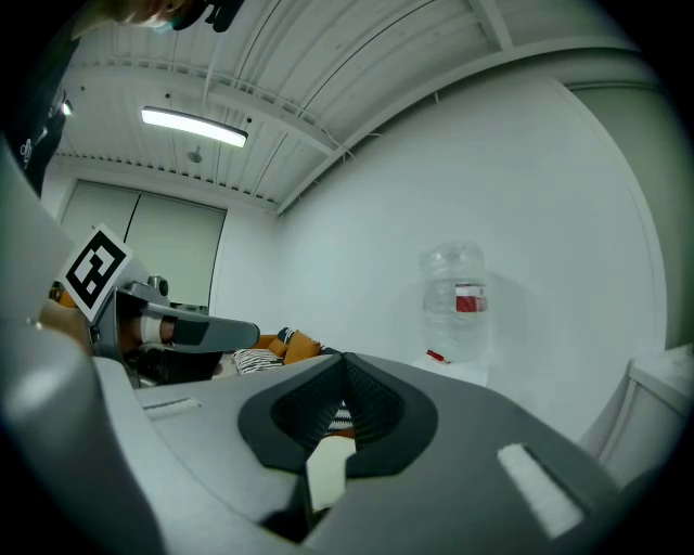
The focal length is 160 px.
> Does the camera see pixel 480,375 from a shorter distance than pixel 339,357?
no
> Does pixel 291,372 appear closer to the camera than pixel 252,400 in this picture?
no
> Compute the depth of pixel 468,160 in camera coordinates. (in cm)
around 72.5cm
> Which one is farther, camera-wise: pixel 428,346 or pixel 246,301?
pixel 246,301
